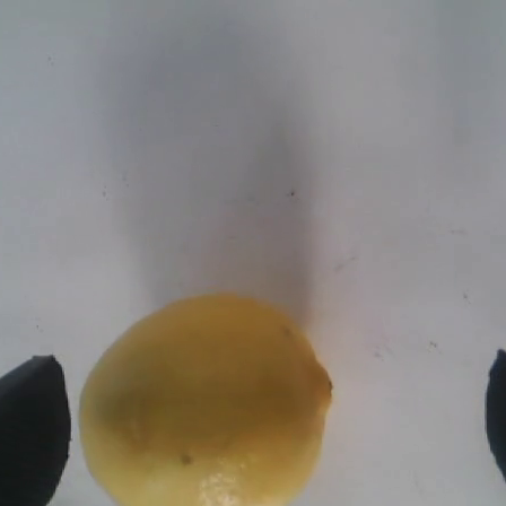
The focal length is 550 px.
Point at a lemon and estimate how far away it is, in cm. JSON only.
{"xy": [203, 412], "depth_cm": 12.1}
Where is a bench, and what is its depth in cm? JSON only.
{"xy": [420, 169], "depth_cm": 15.8}
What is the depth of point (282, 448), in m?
0.124
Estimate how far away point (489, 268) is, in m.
0.153
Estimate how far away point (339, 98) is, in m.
0.164
